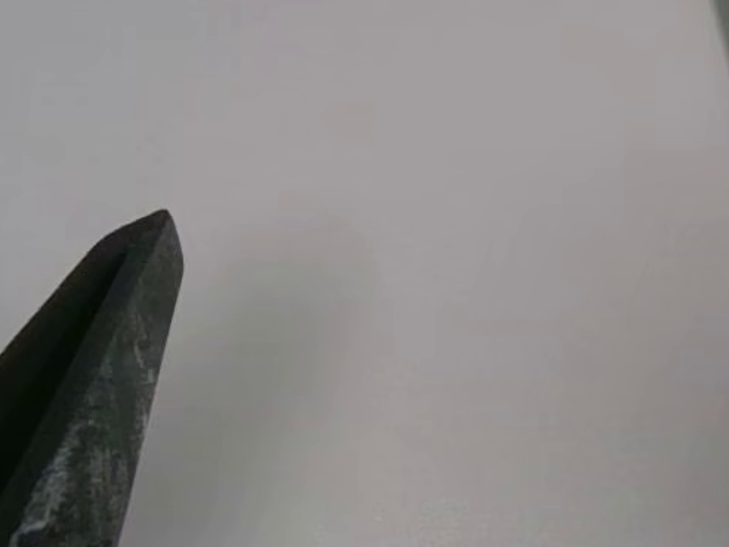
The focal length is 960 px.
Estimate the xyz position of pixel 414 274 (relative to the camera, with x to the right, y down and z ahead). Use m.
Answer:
(0.014, 0.000, 0.258)

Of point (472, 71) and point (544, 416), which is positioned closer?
point (544, 416)

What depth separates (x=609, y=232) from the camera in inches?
10.36

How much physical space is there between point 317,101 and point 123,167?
0.055m

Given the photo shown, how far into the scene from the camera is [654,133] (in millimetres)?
271

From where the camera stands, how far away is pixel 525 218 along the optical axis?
26.3 cm

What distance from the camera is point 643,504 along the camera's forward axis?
0.245 metres

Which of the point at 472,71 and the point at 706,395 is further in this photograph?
the point at 472,71

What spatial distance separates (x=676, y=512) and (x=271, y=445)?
0.353 ft

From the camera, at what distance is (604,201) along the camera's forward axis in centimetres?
26.5

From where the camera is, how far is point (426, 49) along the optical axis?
27.4 cm

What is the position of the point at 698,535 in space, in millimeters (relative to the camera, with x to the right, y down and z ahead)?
(88, 70, 244)

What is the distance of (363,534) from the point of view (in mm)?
240

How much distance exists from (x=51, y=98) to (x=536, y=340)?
0.145 meters

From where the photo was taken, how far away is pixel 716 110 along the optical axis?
274mm

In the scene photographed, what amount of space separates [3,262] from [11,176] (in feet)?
0.076

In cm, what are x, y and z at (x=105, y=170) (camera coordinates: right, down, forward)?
(-6.8, -2.7, 26.1)

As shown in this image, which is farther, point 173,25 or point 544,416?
point 173,25

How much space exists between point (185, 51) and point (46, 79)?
0.122 ft

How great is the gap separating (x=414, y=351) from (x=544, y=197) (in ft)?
0.188

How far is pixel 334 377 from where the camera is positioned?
250 millimetres
